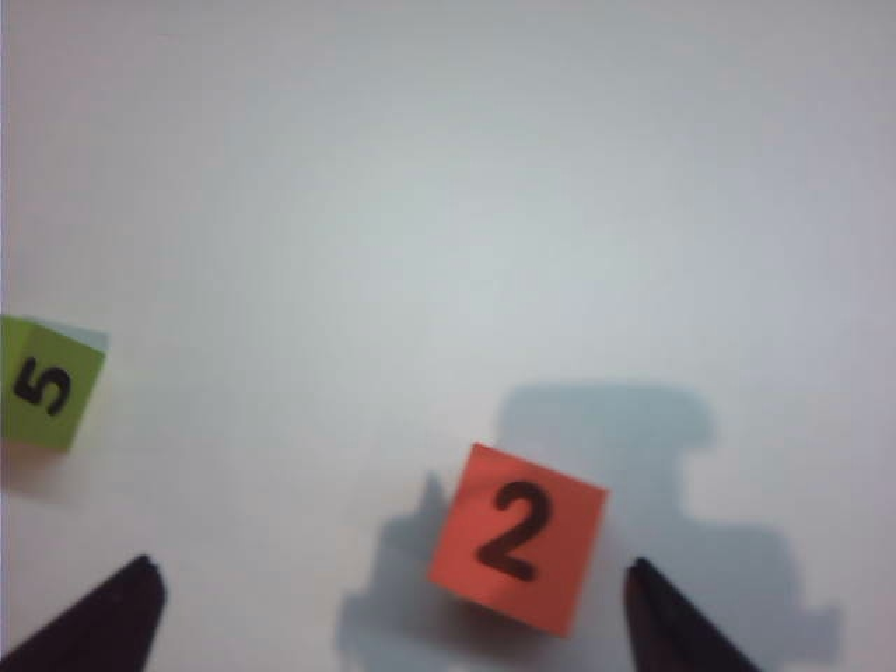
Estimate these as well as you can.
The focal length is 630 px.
<question>The gripper needs to line up with the orange-red block seen at (518, 535); what side-to-side move does that take (metres)?</question>
<answer>Right 0.029 metres</answer>
<question>The green block seen at (49, 382) sideways from the fingers: how far (metres)?</question>
<answer>Left 0.179 metres</answer>
<question>Looking down the gripper's axis, how far ahead of the tips is the green block seen at (49, 382) (metres)?</question>
<answer>0.171 metres</answer>
